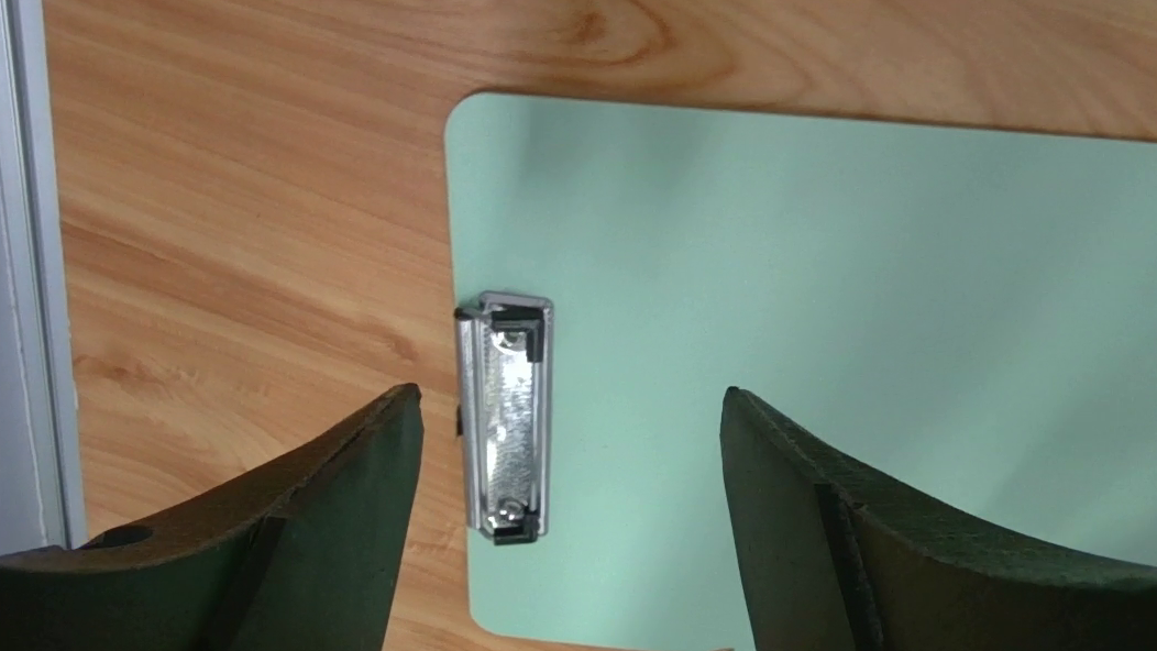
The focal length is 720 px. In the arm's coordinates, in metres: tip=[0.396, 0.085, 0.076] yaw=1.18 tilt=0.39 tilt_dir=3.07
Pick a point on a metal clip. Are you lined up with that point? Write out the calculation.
Metal clip: pixel (507, 323)
Going straight down, the gripper lands at: (602, 275)
Error right in the picture ≈ -0.028 m
Error up in the picture ≈ -0.016 m
Picture right, in the arm's axes = (cos(yaw), sin(yaw)) = (cos(1.18), sin(1.18)) = (0.381, 0.925)
Picture up, in the arm's axes = (-sin(yaw), cos(yaw)) = (-0.925, 0.381)
Move = error right * picture right + error up * picture up = -0.028 * (0.381, 0.925) + (-0.016) * (-0.925, 0.381) = (0.004, -0.032) m
Target = tip + move = (0.396, 0.085) + (0.004, -0.032) = (0.400, 0.053) m
Distance to move = sqrt(0.004^2 + (-0.032)^2) = 0.032 m
Lined up (within 0.02 m)? 0.032 >= 0.02, so no
